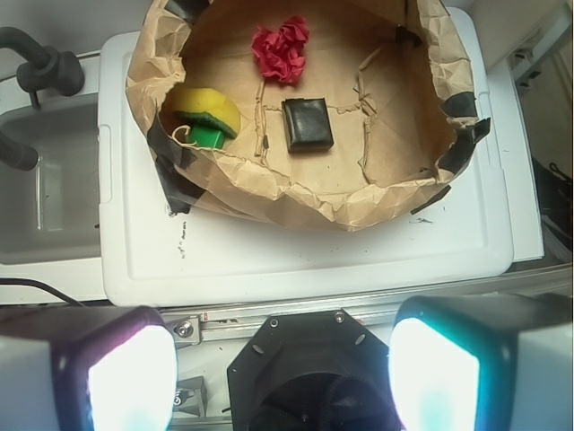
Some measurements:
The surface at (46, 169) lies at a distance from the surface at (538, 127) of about 535 mm.
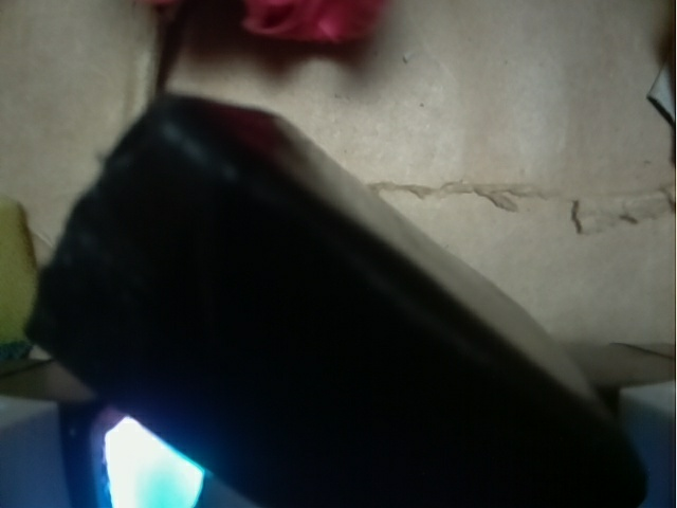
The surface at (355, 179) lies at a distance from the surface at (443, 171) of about 16 mm.
